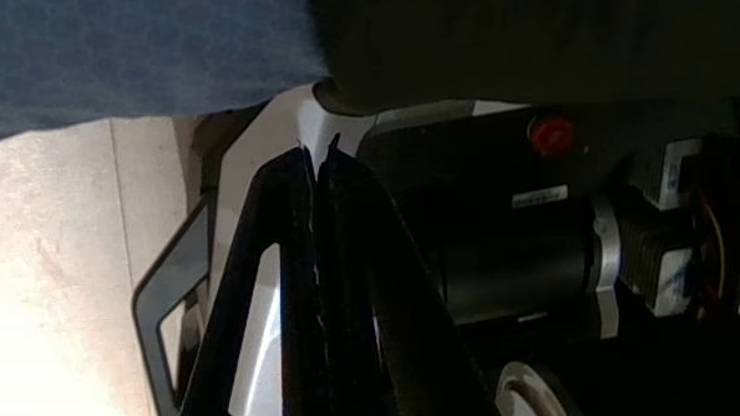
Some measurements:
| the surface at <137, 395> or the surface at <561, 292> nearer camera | surface at <561, 292> |
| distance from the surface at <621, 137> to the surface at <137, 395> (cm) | 57 |
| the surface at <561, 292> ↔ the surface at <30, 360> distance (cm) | 53 |
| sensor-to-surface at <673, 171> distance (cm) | 70 |
